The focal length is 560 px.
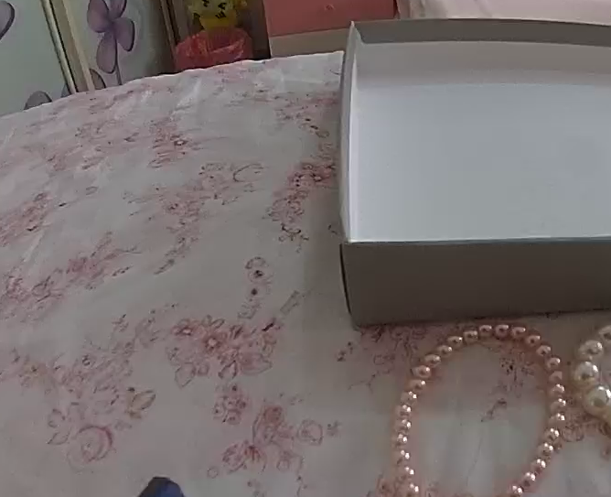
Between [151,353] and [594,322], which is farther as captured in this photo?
[151,353]

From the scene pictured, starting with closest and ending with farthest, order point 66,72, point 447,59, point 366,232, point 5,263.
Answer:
point 366,232, point 5,263, point 447,59, point 66,72

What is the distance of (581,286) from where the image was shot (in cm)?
15.7

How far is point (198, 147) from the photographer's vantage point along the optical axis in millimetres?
288

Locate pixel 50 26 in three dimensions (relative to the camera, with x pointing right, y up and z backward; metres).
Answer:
(-0.660, 0.569, -1.241)

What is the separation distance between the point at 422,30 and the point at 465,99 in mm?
55

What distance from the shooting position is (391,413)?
0.152 m

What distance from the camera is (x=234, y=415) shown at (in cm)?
16.0

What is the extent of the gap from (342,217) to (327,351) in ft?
0.137

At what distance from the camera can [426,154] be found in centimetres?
24.8

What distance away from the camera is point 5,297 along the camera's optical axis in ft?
0.732

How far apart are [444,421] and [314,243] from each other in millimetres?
89

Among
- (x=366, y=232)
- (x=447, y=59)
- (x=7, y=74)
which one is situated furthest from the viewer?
(x=7, y=74)

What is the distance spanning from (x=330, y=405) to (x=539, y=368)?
0.064 metres

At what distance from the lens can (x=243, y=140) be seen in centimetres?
28.5

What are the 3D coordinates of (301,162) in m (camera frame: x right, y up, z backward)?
(-0.003, 0.040, -0.258)

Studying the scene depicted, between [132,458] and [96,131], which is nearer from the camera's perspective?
[132,458]

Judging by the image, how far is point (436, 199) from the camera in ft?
0.729

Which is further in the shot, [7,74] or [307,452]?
[7,74]

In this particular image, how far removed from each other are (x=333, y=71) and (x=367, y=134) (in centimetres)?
9.1

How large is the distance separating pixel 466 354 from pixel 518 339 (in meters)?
0.018

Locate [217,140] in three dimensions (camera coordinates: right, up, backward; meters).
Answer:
(-0.047, 0.057, -0.290)

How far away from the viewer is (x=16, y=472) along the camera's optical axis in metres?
0.155
